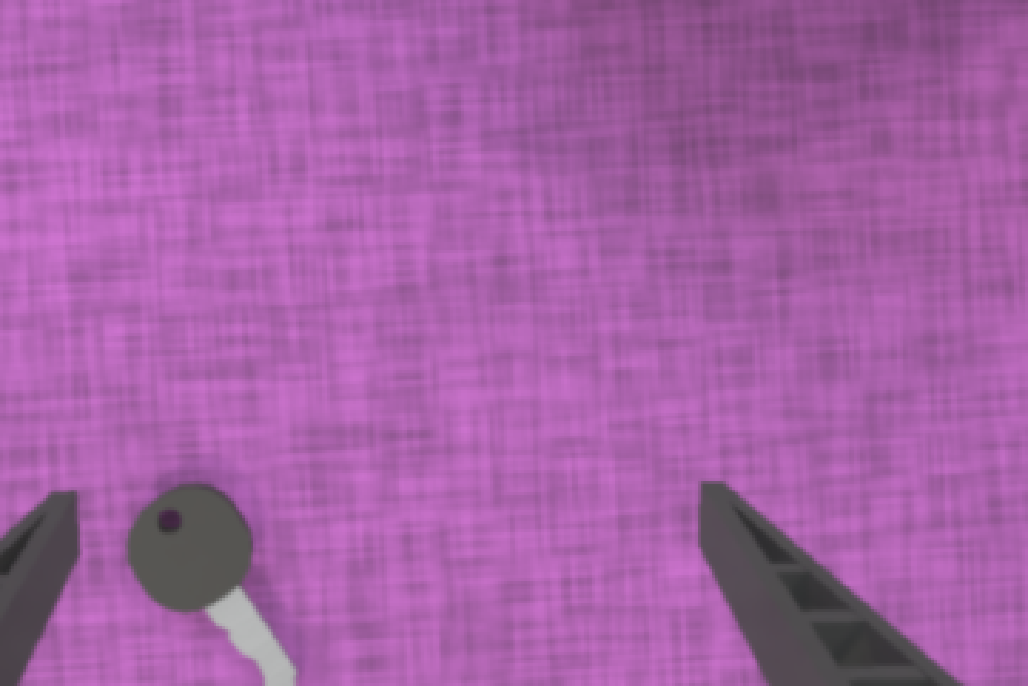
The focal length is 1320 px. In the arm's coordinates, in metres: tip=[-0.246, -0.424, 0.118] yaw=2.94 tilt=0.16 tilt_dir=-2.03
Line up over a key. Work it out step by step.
Key: pixel (209, 573)
Going straight down, the gripper lands at: (373, 420)
Gap right in the image ≈ -0.026 m
Gap up in the image ≈ -0.023 m
Image right, in the arm's axes = (cos(yaw), sin(yaw)) = (cos(2.94), sin(2.94)) = (-0.980, 0.200)
Image up, in the arm's axes = (-sin(yaw), cos(yaw)) = (-0.200, -0.980)
Move = gap right * image right + gap up * image up = -0.026 * (-0.980, 0.200) + (-0.023) * (-0.200, -0.980) = (0.030, 0.017) m
New position = tip + move = (-0.246, -0.424) + (0.030, 0.017) = (-0.216, -0.407) m
Distance to move = sqrt(0.030^2 + 0.017^2) = 0.034 m
Lined up before moving (within 0.02 m)? 0.034 >= 0.02, so no
